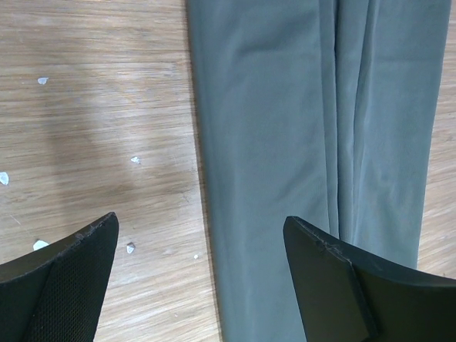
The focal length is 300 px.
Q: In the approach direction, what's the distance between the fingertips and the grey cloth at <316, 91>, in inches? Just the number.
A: 4.3
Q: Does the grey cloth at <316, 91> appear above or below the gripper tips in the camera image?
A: above
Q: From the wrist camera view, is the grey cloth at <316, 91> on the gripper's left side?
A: no
